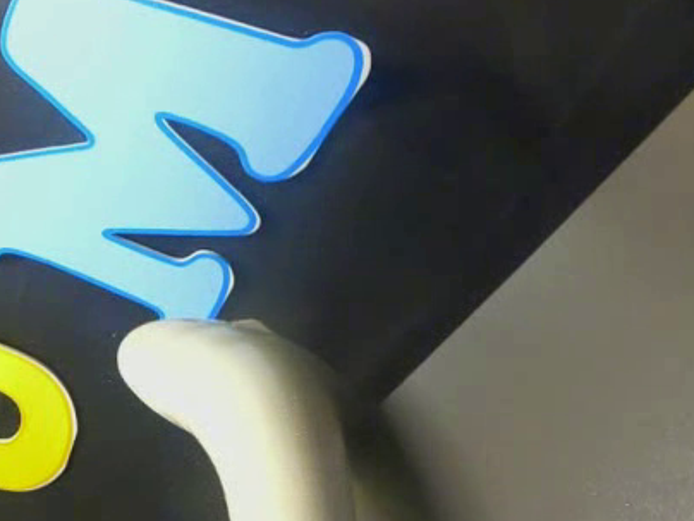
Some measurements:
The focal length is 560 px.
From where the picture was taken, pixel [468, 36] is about 406 millimetres away.
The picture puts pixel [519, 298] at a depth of 188 millimetres.
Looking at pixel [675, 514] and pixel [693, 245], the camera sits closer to pixel [675, 514].
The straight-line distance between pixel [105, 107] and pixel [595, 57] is 392 millimetres.
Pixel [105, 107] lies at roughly 417 millimetres from the camera.
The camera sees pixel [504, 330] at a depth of 186 millimetres.
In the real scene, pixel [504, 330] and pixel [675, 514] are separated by 96 millimetres, point to point.
